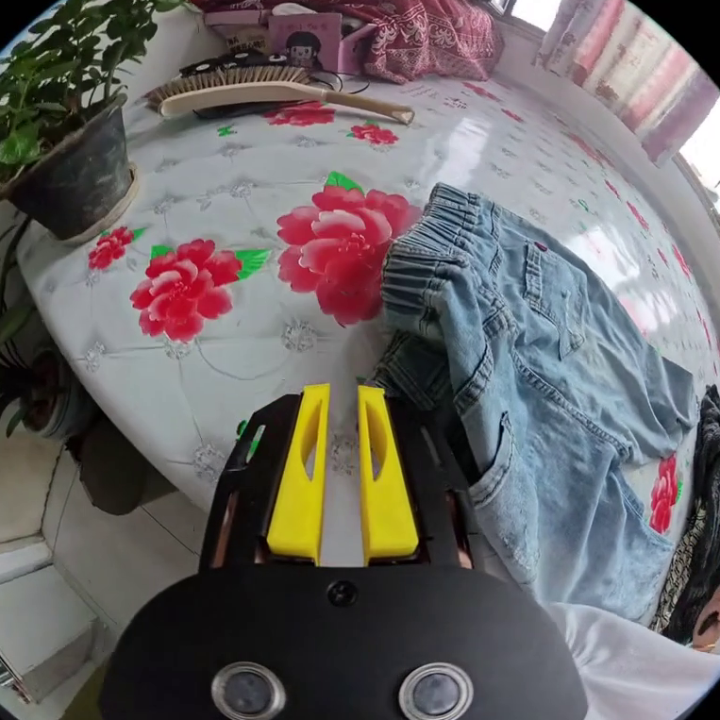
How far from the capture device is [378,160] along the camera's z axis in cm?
33.5

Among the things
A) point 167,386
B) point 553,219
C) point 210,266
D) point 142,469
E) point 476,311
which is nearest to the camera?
point 476,311

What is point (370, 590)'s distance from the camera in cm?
4.2

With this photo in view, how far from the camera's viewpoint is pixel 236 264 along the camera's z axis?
0.252m

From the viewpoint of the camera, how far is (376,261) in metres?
0.273

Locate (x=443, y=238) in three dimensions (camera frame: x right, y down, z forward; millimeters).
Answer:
(82, -122, 244)

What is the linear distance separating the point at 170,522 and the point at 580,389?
127.0cm

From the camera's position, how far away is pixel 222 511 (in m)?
0.061

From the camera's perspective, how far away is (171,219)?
26.1 cm

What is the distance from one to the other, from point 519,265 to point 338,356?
23.8cm

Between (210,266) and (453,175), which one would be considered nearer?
(210,266)

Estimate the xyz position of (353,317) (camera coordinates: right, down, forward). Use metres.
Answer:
(-0.006, -0.041, 0.251)

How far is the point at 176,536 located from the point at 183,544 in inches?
1.58

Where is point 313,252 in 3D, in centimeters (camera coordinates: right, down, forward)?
(-4.8, -11.5, 26.8)

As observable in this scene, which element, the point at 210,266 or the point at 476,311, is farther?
the point at 210,266

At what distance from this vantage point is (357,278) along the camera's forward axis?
26.4 centimetres

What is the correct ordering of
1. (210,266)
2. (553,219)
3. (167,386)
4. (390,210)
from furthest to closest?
(553,219), (390,210), (210,266), (167,386)

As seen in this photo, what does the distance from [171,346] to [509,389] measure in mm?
305

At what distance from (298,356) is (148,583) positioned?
128.9cm

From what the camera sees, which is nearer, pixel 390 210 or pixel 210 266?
pixel 210 266

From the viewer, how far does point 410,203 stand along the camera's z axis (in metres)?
0.312

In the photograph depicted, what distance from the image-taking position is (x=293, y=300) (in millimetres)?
248

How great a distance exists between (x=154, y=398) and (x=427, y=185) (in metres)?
0.425
